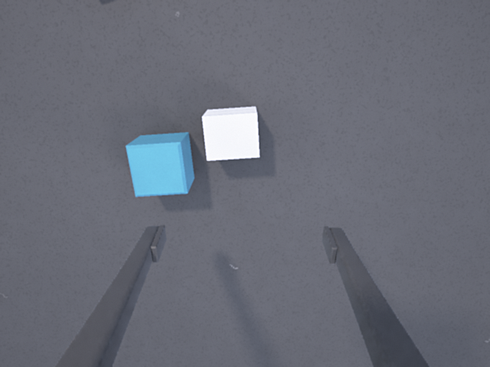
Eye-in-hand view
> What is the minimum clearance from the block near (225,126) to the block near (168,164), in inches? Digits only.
0.5
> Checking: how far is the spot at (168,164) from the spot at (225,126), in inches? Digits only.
1.3
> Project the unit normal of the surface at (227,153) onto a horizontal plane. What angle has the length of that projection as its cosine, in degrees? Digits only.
90
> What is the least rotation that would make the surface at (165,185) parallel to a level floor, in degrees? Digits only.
0
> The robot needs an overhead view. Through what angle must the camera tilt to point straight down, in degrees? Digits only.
20
